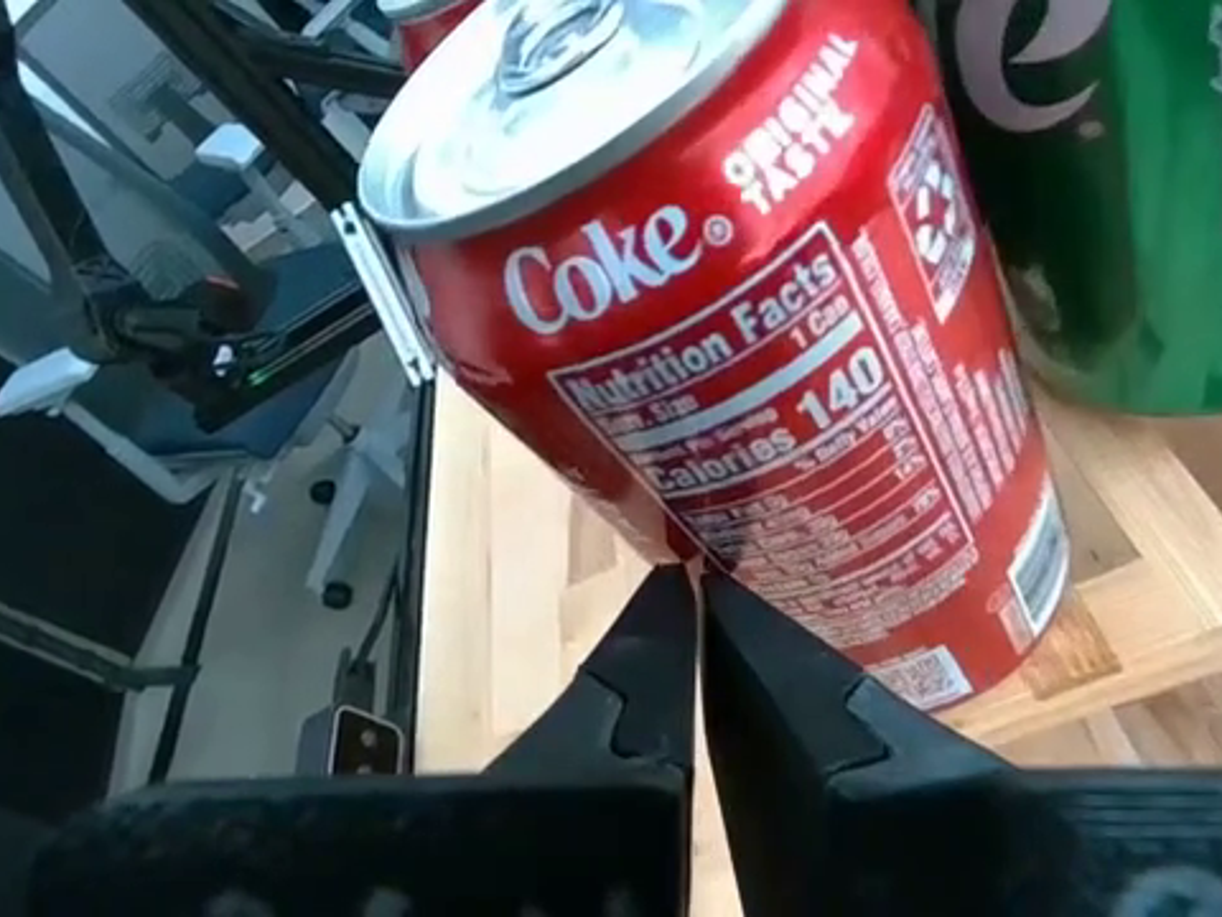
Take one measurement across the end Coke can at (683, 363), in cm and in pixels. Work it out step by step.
Physical size ≈ 5.9 cm
Edges: (500, 420), (994, 269)
Size in pixels = √((994 - 500)² + (420 - 269)²) = 517 px
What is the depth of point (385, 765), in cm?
42.5
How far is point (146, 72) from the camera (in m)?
2.68
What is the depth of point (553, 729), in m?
0.06
